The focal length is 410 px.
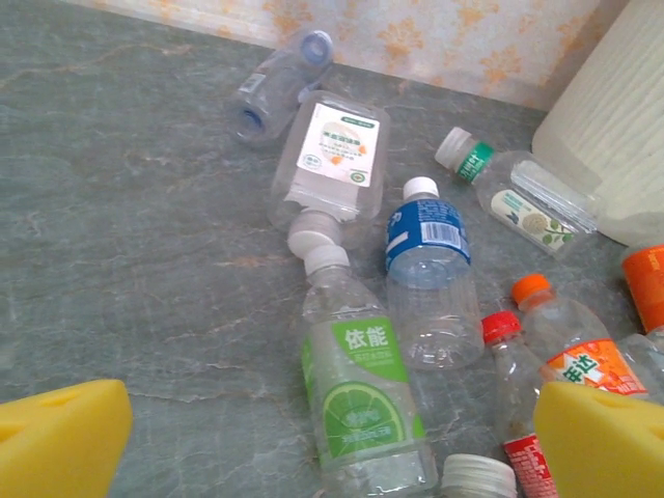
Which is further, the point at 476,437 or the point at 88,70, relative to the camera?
the point at 88,70

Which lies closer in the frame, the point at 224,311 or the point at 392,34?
the point at 224,311

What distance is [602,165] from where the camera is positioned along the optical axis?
40.8 centimetres

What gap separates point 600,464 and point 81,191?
0.355 m

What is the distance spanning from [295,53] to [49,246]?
0.938 feet

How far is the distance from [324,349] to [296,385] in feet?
0.169

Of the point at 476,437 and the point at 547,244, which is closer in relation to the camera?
the point at 476,437

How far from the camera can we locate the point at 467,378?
0.309 metres

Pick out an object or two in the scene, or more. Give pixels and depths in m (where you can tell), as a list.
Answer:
- green-label bottle (363, 399): 0.223 m
- blue-label bottle (427, 275): 0.281 m
- blue-cap clear bottle (275, 88)
- flat clear white-label bottle (329, 171)

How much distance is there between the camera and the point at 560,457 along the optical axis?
0.085 metres

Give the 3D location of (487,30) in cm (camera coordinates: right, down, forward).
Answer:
(19.7, -27.0, 49.9)

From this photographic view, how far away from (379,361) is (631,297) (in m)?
0.317

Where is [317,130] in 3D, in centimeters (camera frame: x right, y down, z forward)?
(-0.8, -10.2, 34.8)

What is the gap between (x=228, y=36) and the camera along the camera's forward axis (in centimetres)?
49.1

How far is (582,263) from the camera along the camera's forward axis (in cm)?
41.2

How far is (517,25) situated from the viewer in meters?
0.495

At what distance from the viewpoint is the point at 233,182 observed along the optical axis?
0.361m

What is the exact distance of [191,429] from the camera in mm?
245
